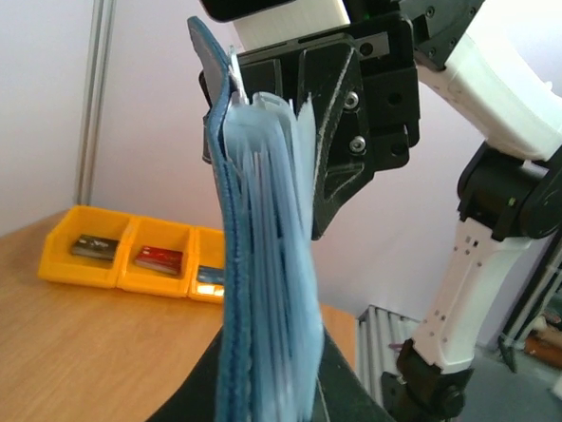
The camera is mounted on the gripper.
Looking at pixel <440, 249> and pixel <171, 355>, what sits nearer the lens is pixel <171, 355>.
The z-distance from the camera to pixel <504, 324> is 80cm.
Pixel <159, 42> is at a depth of 75cm.
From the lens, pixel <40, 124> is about 69cm away.
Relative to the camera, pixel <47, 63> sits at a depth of 66cm.
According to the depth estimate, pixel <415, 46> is 25cm from the camera.
